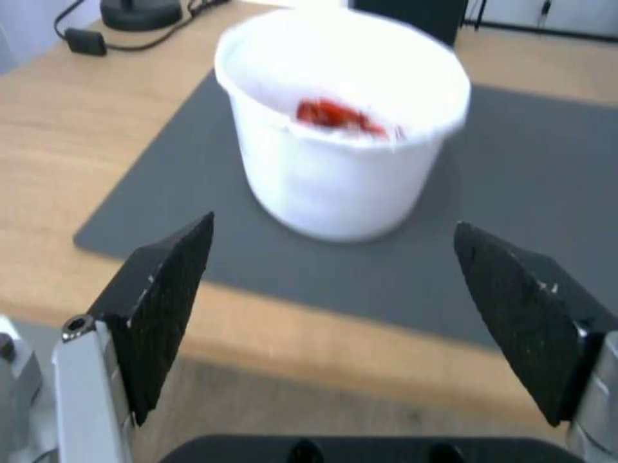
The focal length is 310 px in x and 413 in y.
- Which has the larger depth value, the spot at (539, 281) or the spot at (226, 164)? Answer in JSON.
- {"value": "spot at (226, 164)"}
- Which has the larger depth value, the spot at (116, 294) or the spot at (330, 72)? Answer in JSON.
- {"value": "spot at (330, 72)"}
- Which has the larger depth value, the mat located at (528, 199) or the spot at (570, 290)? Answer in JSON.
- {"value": "mat located at (528, 199)"}
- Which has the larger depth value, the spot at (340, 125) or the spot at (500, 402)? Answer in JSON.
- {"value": "spot at (340, 125)"}
